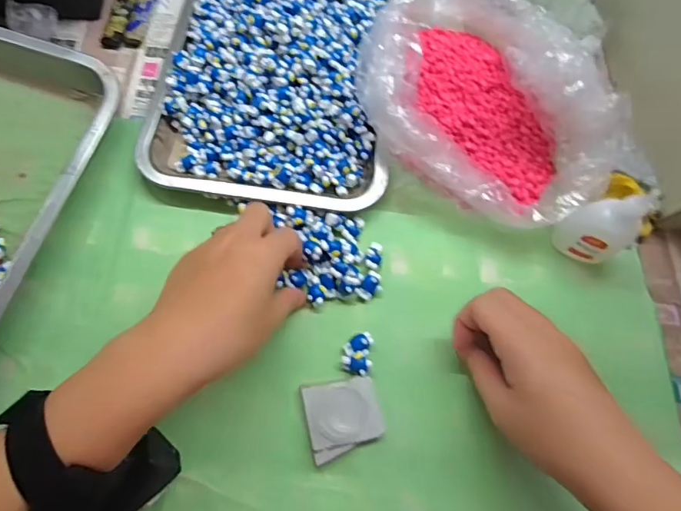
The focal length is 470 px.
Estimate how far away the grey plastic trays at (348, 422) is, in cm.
32.1
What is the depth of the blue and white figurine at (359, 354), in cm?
34.0
